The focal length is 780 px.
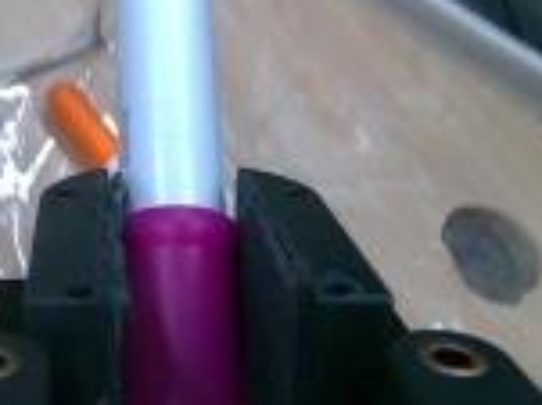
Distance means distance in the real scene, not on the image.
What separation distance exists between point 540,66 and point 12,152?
0.24m

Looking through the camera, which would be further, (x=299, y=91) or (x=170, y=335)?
(x=299, y=91)

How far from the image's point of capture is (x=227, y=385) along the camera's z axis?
9.0 cm

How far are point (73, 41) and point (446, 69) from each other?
0.20 meters

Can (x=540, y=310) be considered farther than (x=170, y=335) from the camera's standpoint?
Yes

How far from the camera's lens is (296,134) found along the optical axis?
1.273 ft

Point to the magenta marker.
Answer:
[166, 87]

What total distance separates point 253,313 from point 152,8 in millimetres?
50

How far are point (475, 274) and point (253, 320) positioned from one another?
310 millimetres

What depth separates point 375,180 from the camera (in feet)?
1.28

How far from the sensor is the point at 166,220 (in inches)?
3.79

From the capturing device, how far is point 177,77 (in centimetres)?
11.1

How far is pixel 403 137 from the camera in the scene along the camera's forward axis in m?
0.41

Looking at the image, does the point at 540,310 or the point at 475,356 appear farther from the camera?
the point at 540,310

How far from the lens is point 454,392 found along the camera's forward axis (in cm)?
6.8

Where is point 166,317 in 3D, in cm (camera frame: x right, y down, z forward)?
(-1.2, 1.3, 9.1)

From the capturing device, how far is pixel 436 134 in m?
0.42

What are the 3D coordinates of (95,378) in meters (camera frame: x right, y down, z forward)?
(-0.016, 0.016, 0.071)
